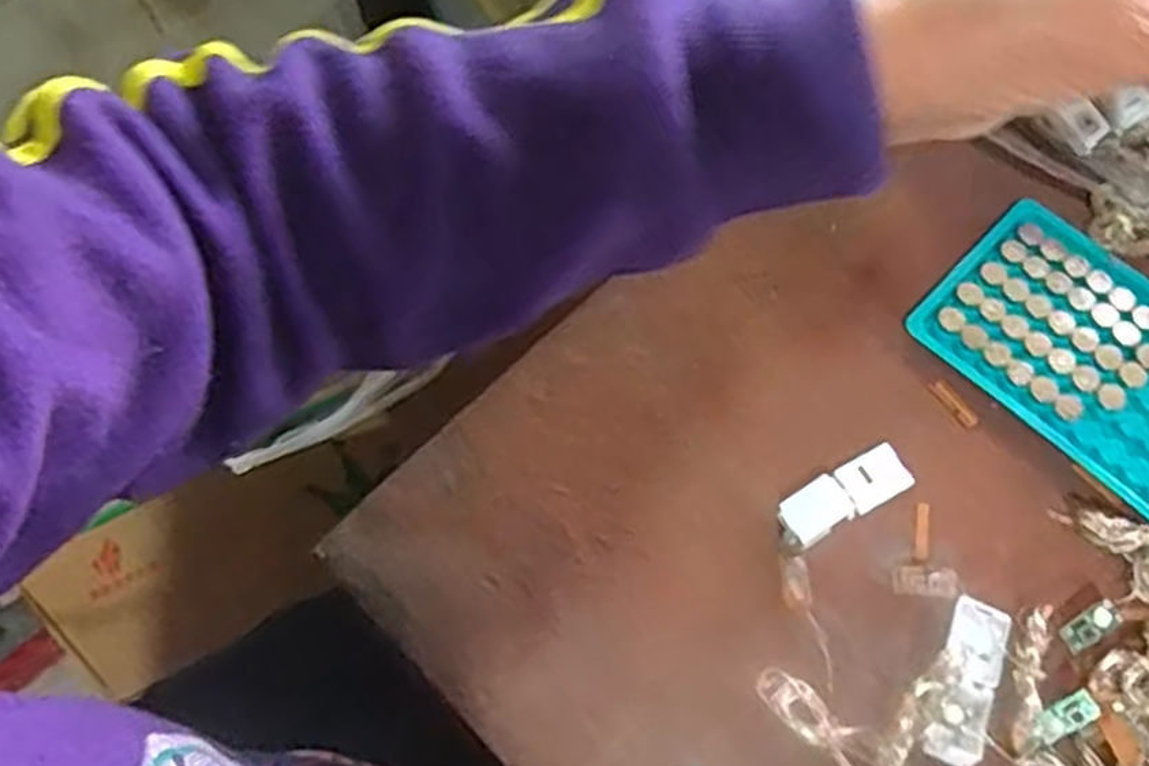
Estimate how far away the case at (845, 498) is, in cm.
36.2
